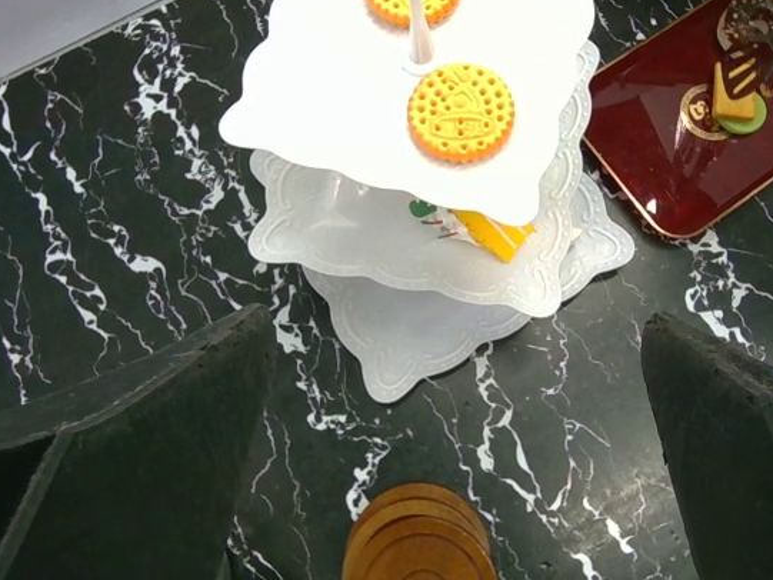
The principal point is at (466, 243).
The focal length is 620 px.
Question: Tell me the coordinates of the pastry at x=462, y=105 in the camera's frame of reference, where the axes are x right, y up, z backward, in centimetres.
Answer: (-0.2, 6.2, -27.6)

